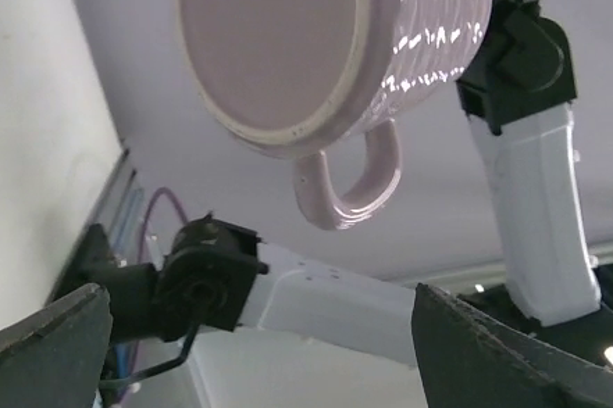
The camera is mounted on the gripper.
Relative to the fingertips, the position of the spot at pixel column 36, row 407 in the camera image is lower.
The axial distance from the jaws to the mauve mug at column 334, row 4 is 7.3 centimeters.
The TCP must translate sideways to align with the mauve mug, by 2.1 centimeters to the right.
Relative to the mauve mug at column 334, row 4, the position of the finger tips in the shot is lower.
